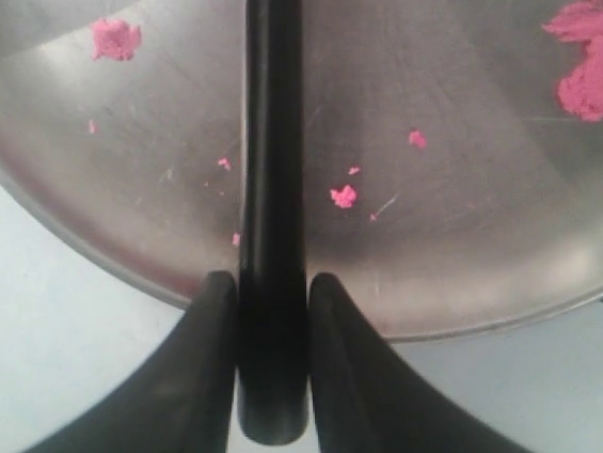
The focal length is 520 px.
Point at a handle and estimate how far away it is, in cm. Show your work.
Position in the image: (273, 182)
Edges: (244, 206), (302, 206)
Size in the image = 302 - 244 = 58 px
Actual size ≈ 1.4 cm
Distance from the camera = focal length × actual size / size in the image = 520 × 1.4 / 58 = 12.6 cm
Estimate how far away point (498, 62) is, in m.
0.134
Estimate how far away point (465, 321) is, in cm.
13.7
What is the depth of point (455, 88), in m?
0.136
